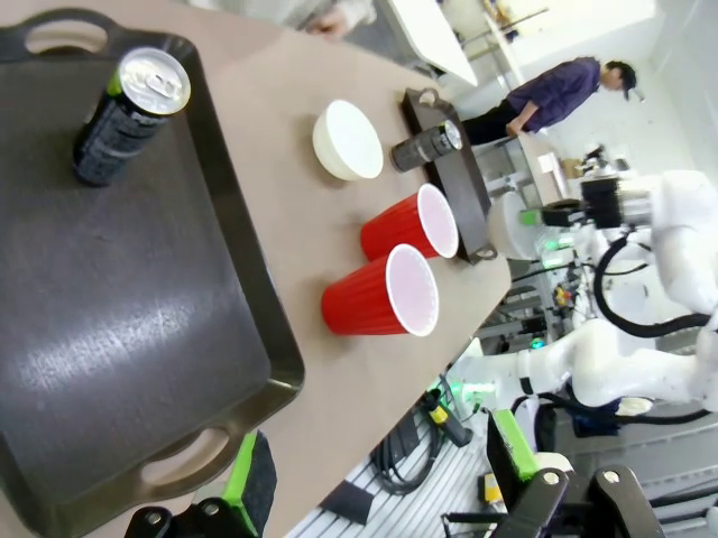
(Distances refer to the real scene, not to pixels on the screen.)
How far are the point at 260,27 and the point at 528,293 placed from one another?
3.624m

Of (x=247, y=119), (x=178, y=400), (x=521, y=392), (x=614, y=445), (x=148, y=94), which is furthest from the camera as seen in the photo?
(x=614, y=445)

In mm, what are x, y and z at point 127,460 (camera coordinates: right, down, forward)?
(-173, 142, 262)

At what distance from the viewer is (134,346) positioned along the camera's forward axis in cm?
29.2

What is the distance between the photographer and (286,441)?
395 mm

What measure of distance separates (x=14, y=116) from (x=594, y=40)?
475.8cm

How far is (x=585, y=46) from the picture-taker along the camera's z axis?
3.305 m

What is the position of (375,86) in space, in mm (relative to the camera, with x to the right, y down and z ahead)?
(48, -362, 712)

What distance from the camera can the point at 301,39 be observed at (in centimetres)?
56.7

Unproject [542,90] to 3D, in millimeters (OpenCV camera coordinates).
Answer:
(1230, -1200, 2212)

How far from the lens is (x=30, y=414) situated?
0.682 ft

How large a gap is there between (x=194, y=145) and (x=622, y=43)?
498.4 centimetres

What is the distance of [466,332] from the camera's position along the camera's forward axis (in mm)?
794

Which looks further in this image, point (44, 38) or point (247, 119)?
point (247, 119)

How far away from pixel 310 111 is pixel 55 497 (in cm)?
54.1

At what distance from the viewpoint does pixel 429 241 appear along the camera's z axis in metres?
0.477

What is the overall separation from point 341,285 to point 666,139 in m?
5.388

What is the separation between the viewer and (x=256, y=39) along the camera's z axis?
1.599 ft

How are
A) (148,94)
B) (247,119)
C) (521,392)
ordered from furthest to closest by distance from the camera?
1. (521,392)
2. (247,119)
3. (148,94)

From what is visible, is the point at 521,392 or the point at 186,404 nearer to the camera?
the point at 186,404

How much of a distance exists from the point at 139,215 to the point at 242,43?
301 mm

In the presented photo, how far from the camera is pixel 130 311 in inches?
11.68

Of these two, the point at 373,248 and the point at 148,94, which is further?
the point at 373,248
